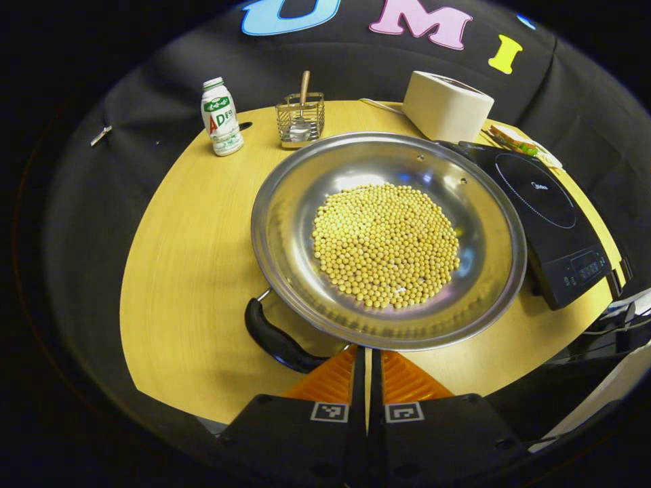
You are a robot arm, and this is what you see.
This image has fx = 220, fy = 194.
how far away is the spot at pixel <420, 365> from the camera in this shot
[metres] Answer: Approx. 0.170 m
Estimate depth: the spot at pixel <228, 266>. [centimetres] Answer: Approx. 24.9 cm
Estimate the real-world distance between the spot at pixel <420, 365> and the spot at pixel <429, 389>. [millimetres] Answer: Approx. 124 mm
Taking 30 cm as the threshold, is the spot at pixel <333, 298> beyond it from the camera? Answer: No
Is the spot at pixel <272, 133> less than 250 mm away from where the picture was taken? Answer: No
